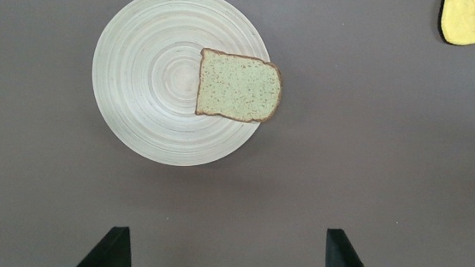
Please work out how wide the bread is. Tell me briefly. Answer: 140 mm, roughly.
